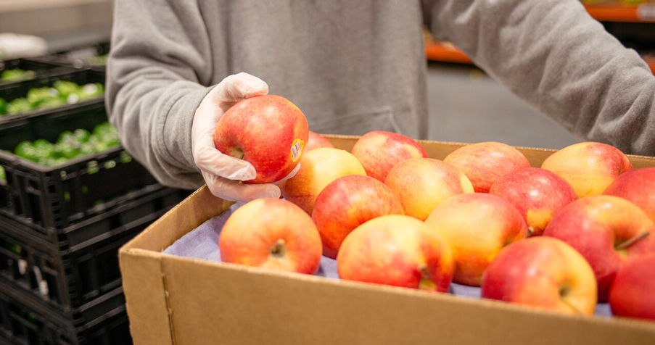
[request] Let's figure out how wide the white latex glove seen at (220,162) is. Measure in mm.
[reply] Maybe 97mm.
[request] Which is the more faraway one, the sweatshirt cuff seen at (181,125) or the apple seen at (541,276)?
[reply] The sweatshirt cuff is further.
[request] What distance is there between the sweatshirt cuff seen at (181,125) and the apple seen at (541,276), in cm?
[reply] Around 36.4cm.
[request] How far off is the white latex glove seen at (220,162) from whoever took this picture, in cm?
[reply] I'd say 61.1cm.
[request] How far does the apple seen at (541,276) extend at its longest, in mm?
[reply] It's about 77mm long.
